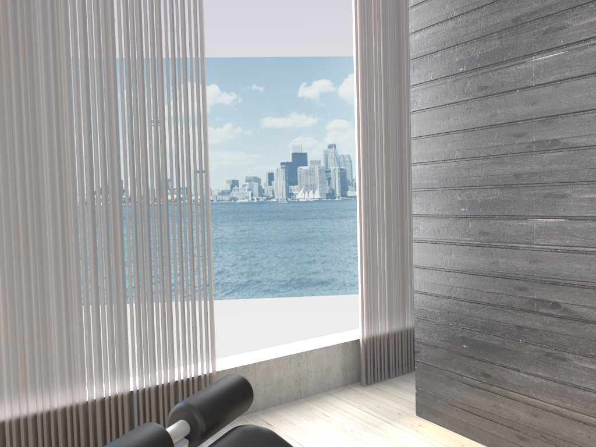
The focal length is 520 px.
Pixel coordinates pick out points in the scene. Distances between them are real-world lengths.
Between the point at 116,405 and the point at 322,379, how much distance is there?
3.80ft

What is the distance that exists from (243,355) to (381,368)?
0.86 m

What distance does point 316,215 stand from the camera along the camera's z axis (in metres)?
31.9

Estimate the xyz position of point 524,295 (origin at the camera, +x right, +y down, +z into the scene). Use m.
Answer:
(0.91, 0.29, 2.08)

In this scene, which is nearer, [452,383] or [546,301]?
[546,301]

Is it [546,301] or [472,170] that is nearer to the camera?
[546,301]

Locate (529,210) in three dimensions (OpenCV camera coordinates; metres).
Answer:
(0.92, -0.05, 2.04)

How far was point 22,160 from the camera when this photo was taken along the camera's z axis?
6.65 ft

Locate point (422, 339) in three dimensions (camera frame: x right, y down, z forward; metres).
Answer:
(0.61, 0.57, 2.54)

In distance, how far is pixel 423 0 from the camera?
2.44 meters

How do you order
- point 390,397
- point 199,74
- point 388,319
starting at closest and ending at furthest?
1. point 390,397
2. point 388,319
3. point 199,74

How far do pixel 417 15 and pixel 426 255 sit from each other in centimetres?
115

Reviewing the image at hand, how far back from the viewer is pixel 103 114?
2191mm

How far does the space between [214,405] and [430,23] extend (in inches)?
82.0

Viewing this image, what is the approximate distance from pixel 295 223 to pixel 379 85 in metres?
28.8

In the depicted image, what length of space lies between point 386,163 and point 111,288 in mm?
1704

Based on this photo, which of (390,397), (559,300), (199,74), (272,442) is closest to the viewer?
(272,442)

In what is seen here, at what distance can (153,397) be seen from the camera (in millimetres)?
2308

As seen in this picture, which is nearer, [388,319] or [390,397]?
[390,397]

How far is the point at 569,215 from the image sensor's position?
6.28 feet

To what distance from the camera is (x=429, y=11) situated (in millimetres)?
2407

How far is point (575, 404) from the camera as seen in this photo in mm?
1927

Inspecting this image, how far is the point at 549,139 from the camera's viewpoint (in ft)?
6.44
